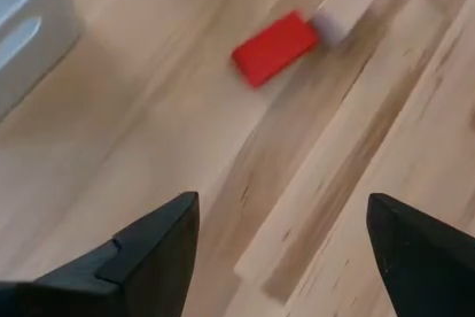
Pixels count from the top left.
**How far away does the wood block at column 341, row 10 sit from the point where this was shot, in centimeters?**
The wood block at column 341, row 10 appears at a camera distance of 27.0 centimeters.

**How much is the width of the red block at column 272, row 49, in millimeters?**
The span of the red block at column 272, row 49 from edge to edge is 30 millimeters.

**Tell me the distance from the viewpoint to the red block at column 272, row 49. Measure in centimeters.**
In this image, the depth of the red block at column 272, row 49 is roughly 27.0 centimeters.

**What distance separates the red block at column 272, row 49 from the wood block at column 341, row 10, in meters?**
A straight line from the red block at column 272, row 49 to the wood block at column 341, row 10 would be 0.058 meters long.

